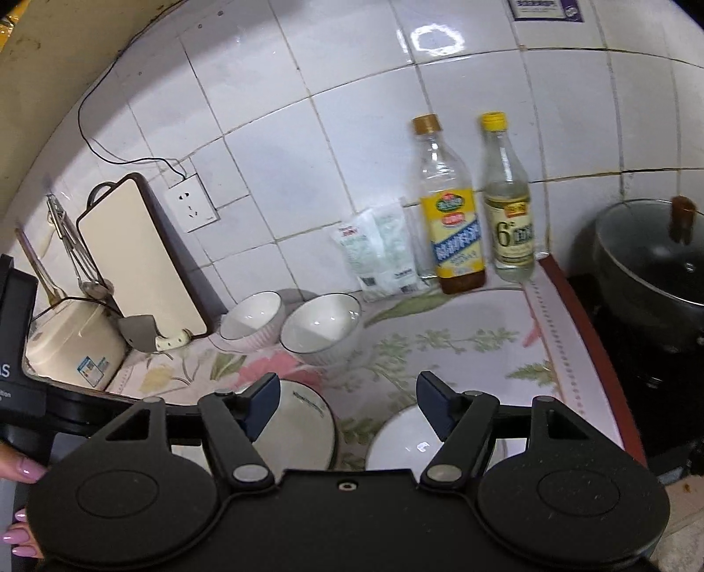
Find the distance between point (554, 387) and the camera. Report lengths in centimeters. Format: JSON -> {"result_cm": 30.1}
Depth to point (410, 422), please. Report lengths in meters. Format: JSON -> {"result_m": 0.286}
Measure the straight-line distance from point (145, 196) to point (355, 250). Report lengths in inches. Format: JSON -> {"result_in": 16.0}
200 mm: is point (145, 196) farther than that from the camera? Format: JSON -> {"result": true}
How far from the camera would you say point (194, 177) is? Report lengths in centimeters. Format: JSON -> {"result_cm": 48.5}
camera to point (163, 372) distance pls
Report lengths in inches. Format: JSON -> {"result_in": 23.4}
